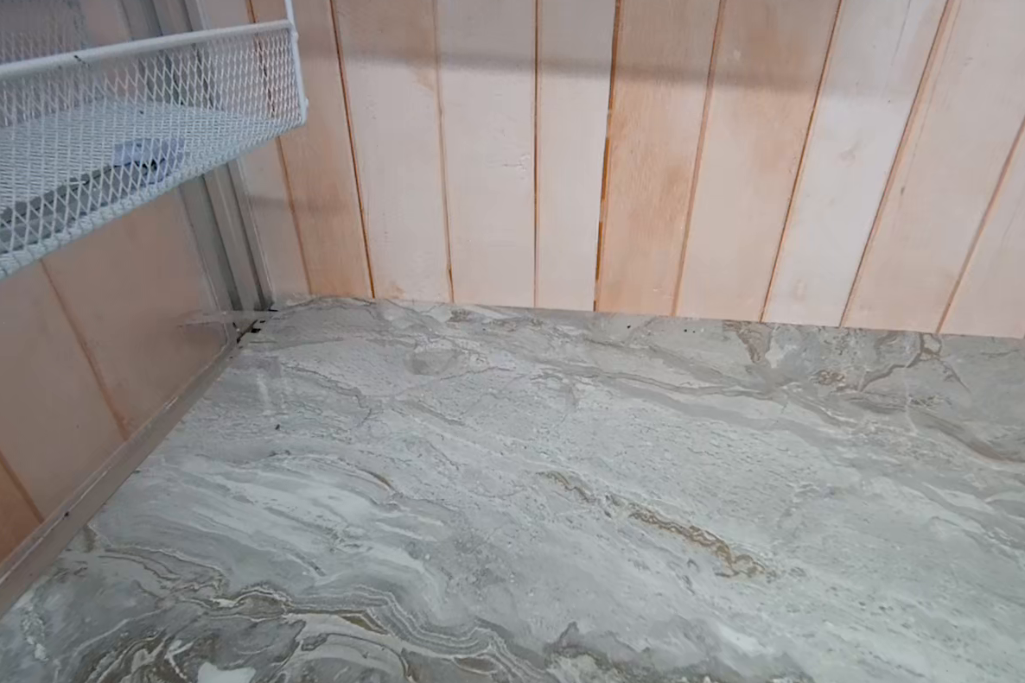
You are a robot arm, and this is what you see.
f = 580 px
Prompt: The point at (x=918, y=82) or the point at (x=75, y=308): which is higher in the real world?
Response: The point at (x=918, y=82).

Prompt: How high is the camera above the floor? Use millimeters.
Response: 209 mm.

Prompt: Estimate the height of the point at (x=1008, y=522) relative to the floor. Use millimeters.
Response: 0 mm.

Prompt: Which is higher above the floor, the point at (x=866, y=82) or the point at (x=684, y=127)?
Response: The point at (x=866, y=82).

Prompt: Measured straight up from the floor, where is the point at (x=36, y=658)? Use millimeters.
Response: 0 mm.

